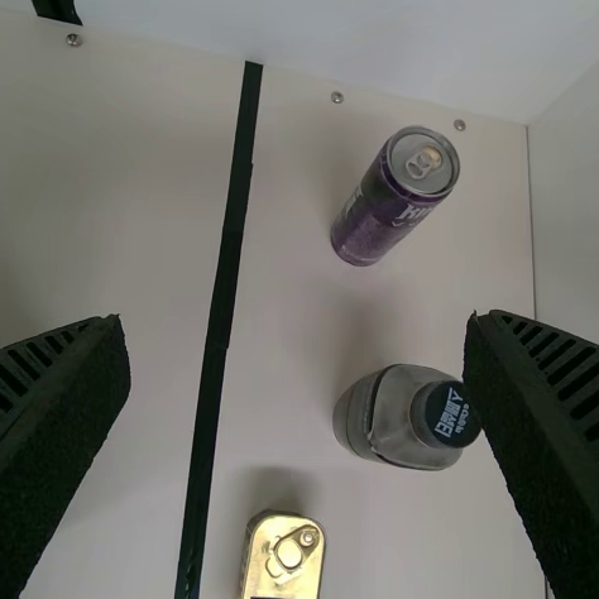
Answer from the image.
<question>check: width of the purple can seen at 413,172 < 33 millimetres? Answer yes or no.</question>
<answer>No.</answer>
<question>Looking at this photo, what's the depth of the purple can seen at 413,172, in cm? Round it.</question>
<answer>34 centimetres.</answer>
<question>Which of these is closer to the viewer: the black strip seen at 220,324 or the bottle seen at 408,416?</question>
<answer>The bottle.</answer>
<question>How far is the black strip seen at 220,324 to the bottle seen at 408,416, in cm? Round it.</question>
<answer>20 centimetres.</answer>
